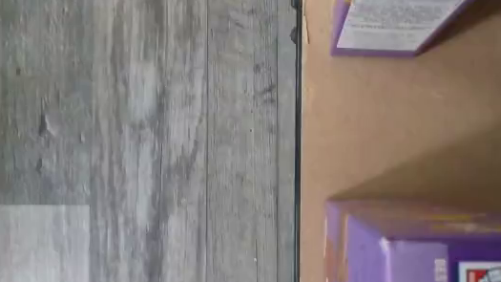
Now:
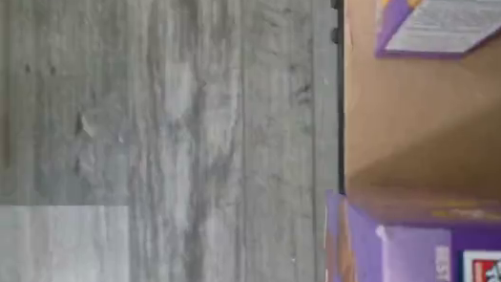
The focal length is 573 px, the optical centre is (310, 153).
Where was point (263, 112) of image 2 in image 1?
[227, 112]
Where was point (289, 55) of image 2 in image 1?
[254, 56]
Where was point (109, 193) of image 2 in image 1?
[70, 192]
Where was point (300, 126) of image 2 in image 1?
[264, 126]
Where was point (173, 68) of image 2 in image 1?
[137, 68]
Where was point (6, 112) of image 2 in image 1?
out of view
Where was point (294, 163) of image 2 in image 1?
[257, 164]
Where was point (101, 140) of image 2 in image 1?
[64, 139]
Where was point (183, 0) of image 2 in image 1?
[149, 1]
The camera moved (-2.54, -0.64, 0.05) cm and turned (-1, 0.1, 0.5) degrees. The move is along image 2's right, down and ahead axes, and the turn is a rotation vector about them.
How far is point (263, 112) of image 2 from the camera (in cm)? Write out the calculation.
Match in image 1: (227, 112)
Lens distortion: small
Corrected for the turn = (227, 112) rotated by (1, -0.1, -0.5) degrees = (225, 103)
Parallax in x = 225 - 263 = -38 px
Pixels from centre = 225 - 310 = -85 px
Depth = (focal length * move right - pixels from centre * move ahead) / parallax = (573 * (-2.54) - (-85) * 0.05) / (-38) = (-1455.42 - (-4.25)) / (-38) = -1451.17 / (-38) = 38.2 cm
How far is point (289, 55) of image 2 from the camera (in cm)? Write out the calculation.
Match in image 1: (254, 56)
Lens distortion: small
Corrected for the turn = (254, 56) rotated by (1, -0.1, -0.5) degrees = (252, 46)
Parallax in x = 252 - 289 = -37 px
Pixels from centre = 252 - 310 = -58 px
Depth = (focal length * move right - pixels from centre * move ahead) / parallax = (573 * (-2.54) - (-58) * 0.05) / (-37) = (-1455.42 - (-2.9)) / (-37) = -1452.52 / (-37) = 39.3 cm
